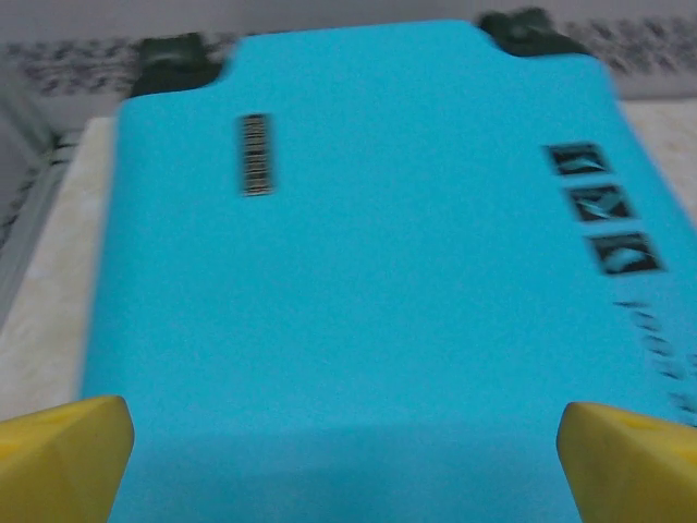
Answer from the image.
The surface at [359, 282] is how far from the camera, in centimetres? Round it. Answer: Roughly 18 centimetres
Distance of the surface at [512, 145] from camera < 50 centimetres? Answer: Yes
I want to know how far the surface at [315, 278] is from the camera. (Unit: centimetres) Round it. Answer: Roughly 19 centimetres
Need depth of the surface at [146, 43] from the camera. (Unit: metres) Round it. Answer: Roughly 0.30 metres
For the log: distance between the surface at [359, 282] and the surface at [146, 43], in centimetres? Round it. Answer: Roughly 25 centimetres
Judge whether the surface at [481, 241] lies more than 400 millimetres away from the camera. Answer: No
